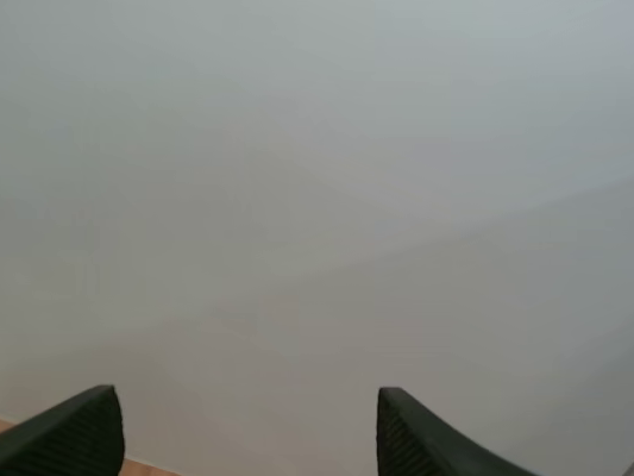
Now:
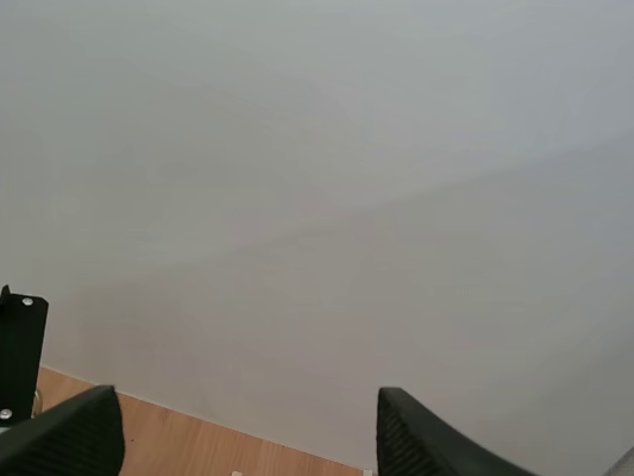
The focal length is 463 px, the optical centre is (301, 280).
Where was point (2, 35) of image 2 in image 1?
[7, 112]
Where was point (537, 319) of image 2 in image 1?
[507, 369]
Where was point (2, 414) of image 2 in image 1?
out of view
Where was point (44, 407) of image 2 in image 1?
hidden
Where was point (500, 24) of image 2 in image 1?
[454, 106]
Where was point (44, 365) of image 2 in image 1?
hidden
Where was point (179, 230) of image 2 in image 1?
[165, 288]
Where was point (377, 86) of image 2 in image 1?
[349, 157]
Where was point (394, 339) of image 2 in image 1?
[373, 391]
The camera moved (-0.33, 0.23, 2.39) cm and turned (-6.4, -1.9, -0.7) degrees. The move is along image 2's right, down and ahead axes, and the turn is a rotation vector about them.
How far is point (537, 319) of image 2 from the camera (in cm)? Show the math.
Same point in image 1: (507, 369)
Lens distortion: small
With the camera's turn undone = (507, 369) rotated by (6.4, 1.9, 0.7) degrees = (522, 320)
Shift in x = 522 - 537 = -15 px
Pixels from centre = 522 - 301 = 221 px
Depth = (focal length * move right - pixels from centre * move ahead) / shift = (463 * (-0.33) - 221 * 2.39) / (-15) = (-152.79 - 528.19) / (-15) = -680.98 / (-15) = 45.4 cm
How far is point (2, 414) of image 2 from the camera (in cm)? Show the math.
Same point in image 1: out of view, so can't triangulate
Depth by eye ≈ 29.8 cm
